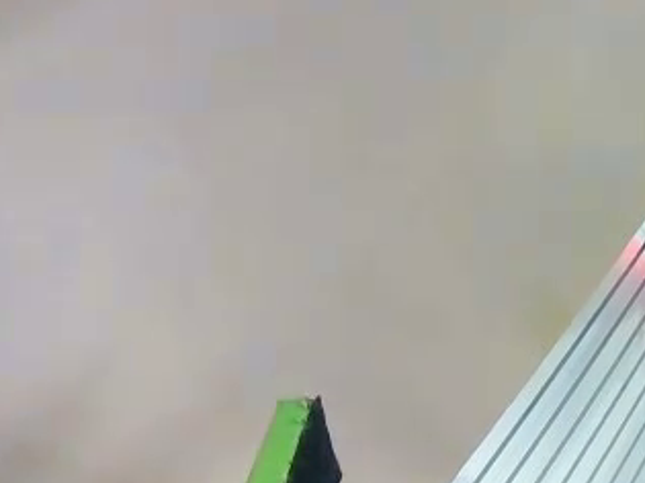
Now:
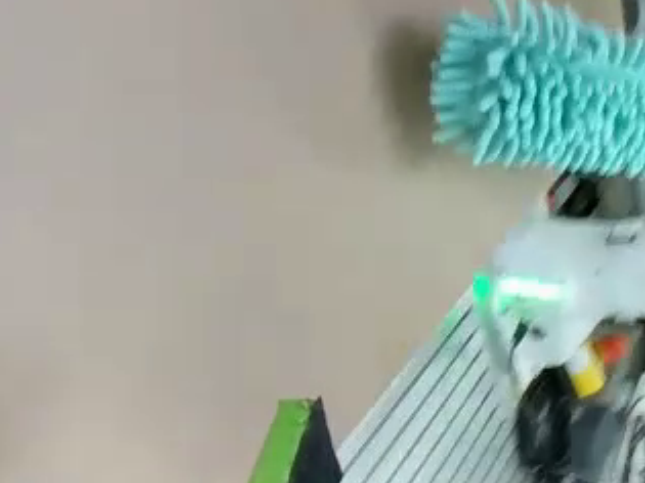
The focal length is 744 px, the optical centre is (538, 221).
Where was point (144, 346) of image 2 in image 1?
[262, 358]
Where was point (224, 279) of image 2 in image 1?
[342, 279]
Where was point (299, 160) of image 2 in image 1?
[410, 147]
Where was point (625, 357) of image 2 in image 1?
out of view
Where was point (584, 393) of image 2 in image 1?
out of view
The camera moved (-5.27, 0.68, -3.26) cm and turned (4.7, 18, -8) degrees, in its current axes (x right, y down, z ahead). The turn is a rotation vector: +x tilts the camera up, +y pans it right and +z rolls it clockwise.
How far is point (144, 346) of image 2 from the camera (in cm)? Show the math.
Same point in image 1: (262, 358)
Lens distortion: too large to triangulate
Depth by eye: about 28.8 cm
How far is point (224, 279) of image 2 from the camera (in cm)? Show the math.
Same point in image 1: (342, 279)
Lens distortion: too large to triangulate
Depth by eye: about 33.4 cm
